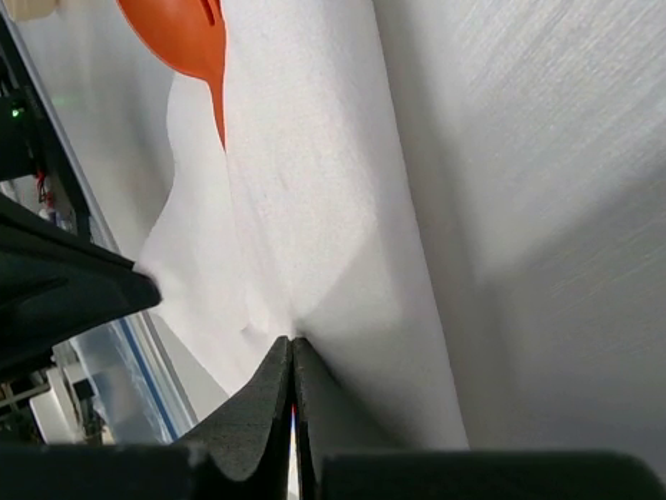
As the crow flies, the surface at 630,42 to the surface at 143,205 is 23.8 centimetres.
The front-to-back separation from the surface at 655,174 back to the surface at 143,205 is 20.0 centimetres.
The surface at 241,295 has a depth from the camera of 17.8 centimetres.
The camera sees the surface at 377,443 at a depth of 8.2 centimetres.
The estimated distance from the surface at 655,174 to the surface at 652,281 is 1.4 centimetres.
